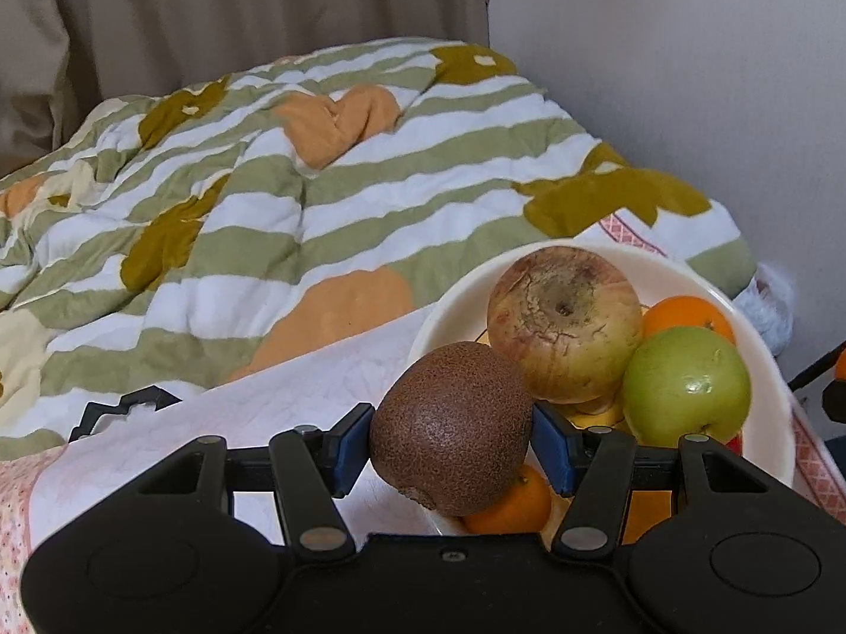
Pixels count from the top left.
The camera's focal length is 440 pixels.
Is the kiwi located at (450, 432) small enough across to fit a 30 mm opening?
Nope
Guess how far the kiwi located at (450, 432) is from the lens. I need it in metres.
0.123 m
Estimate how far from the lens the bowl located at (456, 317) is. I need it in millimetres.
216 mm
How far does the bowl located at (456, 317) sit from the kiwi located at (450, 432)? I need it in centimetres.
9.8 cm
